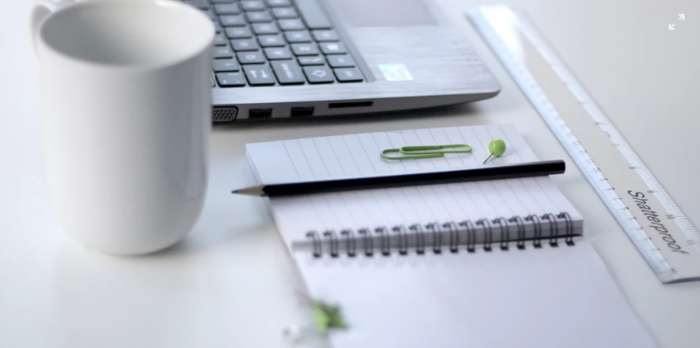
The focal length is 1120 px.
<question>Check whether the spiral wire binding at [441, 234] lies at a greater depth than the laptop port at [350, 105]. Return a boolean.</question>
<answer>false</answer>
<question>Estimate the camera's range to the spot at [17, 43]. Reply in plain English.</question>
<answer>Estimated at 0.594m.</answer>
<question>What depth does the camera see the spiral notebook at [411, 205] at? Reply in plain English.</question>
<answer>Looks like 0.487m.</answer>
